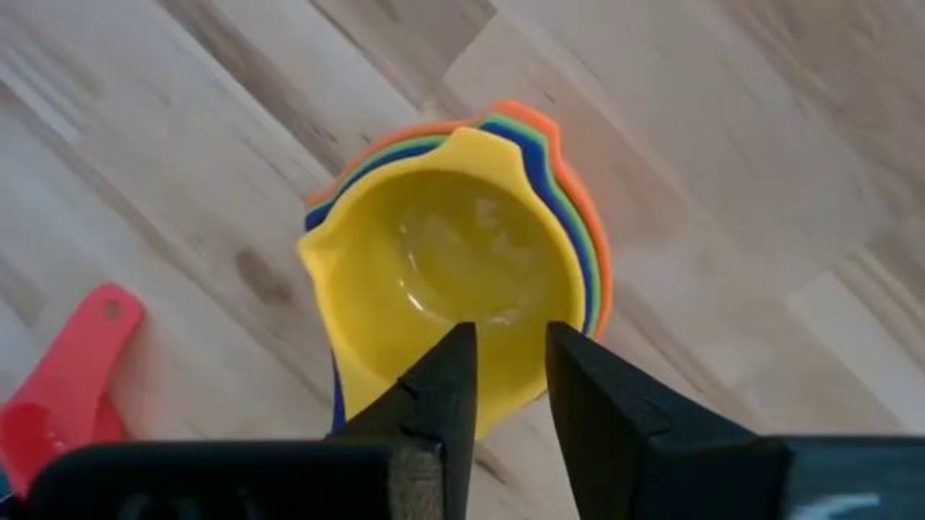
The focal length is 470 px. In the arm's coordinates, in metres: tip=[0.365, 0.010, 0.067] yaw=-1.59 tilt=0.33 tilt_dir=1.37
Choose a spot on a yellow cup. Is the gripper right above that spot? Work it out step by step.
Yellow cup: at (438, 250)
Going straight down, the gripper lands at: (544, 288)
Error right in the image: about -0.036 m
Error up in the image: about 0.007 m
Image right, in the arm's axes = (cos(yaw), sin(yaw)) = (cos(-1.59), sin(-1.59)) = (-0.019, -1.000)
Image up, in the arm's axes = (-sin(yaw), cos(yaw)) = (1.000, -0.019)
Move = error right * image right + error up * image up = -0.036 * (-0.019, -1.000) + 0.007 * (1.000, -0.019) = (0.008, 0.036) m
New position = tip + move = (0.365, 0.010) + (0.008, 0.036) = (0.373, 0.046) m
Length of the move = sqrt(0.008^2 + 0.036^2) = 0.037 m
Lined up (within 0.02 m)? 0.037 >= 0.02, so no
